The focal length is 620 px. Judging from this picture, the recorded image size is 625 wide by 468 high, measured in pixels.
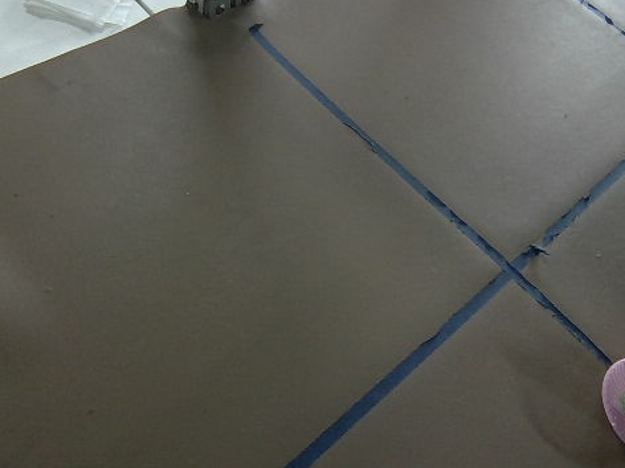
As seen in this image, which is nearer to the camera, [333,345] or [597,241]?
[333,345]

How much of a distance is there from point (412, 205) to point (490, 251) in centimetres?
7.6

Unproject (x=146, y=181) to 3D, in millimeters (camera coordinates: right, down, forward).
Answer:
(-134, -42, 494)

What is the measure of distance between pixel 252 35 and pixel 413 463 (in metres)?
0.423

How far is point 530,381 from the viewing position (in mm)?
469

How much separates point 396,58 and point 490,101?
105 millimetres

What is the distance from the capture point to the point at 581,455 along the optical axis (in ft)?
1.463

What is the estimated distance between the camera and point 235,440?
40.3 cm

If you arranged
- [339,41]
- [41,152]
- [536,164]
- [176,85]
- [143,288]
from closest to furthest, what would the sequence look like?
[143,288], [41,152], [176,85], [536,164], [339,41]

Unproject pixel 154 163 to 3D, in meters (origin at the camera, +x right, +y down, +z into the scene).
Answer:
(-0.131, -0.059, 0.505)

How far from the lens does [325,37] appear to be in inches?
24.84

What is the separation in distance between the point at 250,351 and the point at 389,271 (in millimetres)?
132

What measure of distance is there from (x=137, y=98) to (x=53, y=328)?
0.222 m

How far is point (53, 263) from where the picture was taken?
1.450 ft

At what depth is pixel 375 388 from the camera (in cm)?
44.1

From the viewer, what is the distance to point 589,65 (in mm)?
694

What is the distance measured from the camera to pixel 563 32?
719 mm

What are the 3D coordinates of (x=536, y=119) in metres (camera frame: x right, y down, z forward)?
(0.227, -0.116, 0.628)

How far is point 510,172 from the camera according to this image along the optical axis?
581 millimetres

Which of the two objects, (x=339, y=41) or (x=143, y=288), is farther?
(x=339, y=41)

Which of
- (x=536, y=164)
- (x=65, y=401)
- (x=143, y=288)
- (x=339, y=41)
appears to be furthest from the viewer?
(x=339, y=41)

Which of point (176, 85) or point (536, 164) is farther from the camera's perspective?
point (536, 164)

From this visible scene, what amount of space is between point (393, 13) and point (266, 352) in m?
0.421
